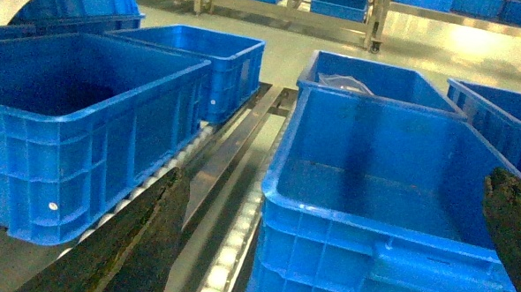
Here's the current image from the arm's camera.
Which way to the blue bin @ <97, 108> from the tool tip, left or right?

Left.

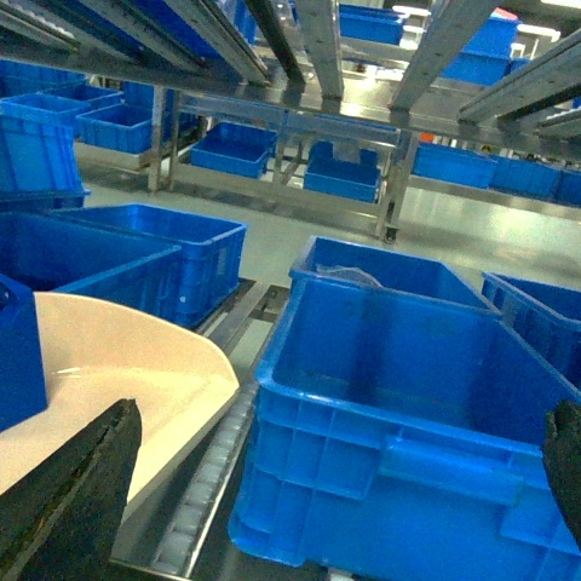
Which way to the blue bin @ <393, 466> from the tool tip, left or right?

Right.

